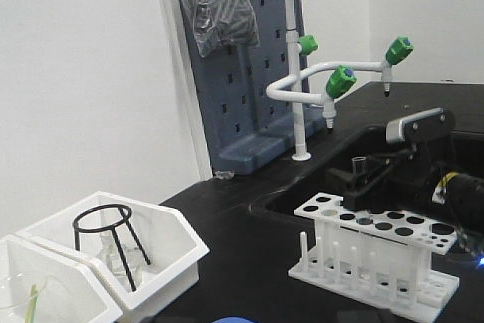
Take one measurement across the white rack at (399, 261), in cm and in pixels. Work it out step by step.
Physical size ≈ 20.6 cm
Edges: (315, 231), (458, 282)
Apparent size = √((458 - 315)² + (282 - 231)²) = 152 px
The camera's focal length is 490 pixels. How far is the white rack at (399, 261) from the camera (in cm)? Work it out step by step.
Distance = focal length × physical size / apparent size = 490 × 20.6 / 152 = 66.4 cm
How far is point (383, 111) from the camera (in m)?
1.39
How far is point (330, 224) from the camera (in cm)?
68.0
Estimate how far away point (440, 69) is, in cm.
155.1
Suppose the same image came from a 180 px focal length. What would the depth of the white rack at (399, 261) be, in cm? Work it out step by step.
Distance = focal length × physical size / apparent size = 180 × 20.6 / 152 = 24.4 cm
